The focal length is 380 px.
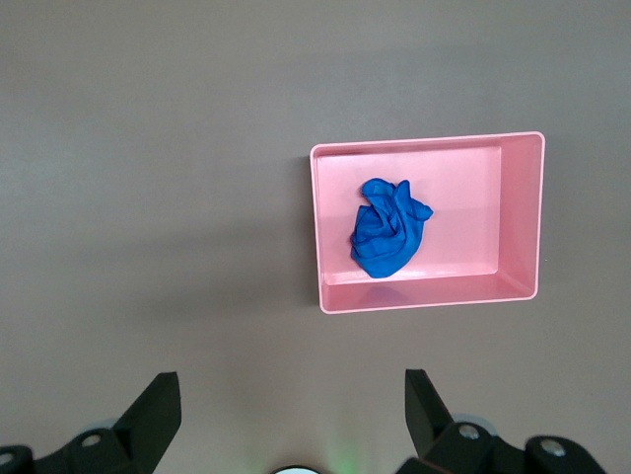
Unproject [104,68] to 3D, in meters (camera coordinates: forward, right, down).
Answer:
(0.570, -0.323, -0.256)

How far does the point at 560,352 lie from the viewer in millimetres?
675

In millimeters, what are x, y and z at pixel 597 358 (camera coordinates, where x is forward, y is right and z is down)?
(679, 504, 216)

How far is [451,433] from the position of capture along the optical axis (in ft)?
0.350

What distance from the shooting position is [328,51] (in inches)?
22.45

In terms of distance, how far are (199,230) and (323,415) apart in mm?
398

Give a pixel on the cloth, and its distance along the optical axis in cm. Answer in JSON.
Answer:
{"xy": [388, 227], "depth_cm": 59.8}

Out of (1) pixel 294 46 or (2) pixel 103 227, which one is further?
(2) pixel 103 227

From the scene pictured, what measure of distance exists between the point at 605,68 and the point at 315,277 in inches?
21.85

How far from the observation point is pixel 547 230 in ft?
2.065

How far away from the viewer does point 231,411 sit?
689mm

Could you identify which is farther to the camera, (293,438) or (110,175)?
(293,438)

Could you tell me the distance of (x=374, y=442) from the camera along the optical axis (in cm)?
70.6

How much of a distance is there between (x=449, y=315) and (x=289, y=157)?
38.1 cm

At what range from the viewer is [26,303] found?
642 millimetres

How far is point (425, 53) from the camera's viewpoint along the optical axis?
0.573 metres

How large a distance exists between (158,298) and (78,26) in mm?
432

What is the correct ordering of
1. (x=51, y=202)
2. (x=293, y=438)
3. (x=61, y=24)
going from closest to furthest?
(x=61, y=24) → (x=51, y=202) → (x=293, y=438)
